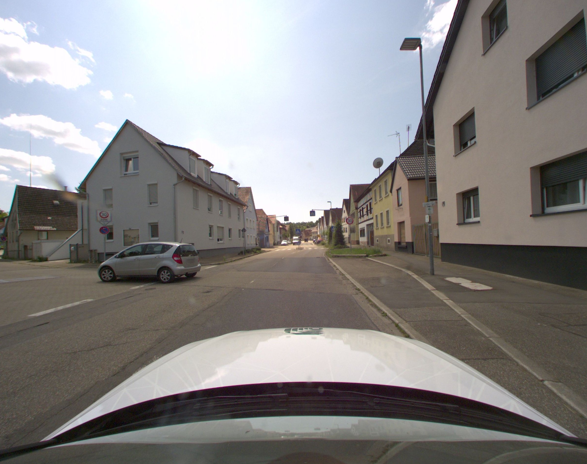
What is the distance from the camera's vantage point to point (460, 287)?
6034 mm

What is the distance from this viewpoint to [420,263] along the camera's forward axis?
10.8 meters

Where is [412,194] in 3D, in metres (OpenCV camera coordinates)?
(8.36, -2.57, 16.39)

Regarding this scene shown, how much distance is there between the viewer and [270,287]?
771 cm

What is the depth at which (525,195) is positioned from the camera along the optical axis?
247 inches

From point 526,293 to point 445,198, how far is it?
21.7 ft

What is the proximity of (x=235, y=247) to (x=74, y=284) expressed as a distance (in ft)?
68.8

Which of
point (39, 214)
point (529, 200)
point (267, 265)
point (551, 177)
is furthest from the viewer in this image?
point (39, 214)

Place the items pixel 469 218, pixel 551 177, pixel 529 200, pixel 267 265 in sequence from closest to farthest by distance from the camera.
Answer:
pixel 551 177 → pixel 529 200 → pixel 469 218 → pixel 267 265

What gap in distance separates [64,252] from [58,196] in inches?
578

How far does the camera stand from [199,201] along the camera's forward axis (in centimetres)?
2167

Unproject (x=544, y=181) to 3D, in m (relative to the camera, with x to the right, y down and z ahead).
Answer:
(6.49, -1.29, 5.97)

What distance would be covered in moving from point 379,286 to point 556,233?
427cm

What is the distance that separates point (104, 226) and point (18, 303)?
53.7 feet

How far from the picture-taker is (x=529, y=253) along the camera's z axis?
625cm

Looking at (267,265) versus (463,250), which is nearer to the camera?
(463,250)

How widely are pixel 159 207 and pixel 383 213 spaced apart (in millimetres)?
20180

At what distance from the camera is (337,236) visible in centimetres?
3399

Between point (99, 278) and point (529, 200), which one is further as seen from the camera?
point (99, 278)

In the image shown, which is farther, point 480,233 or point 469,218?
point 469,218

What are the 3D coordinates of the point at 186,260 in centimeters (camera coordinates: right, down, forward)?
(-415, 110, 935)

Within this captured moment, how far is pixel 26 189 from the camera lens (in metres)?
33.1

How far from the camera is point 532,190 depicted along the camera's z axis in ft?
20.2
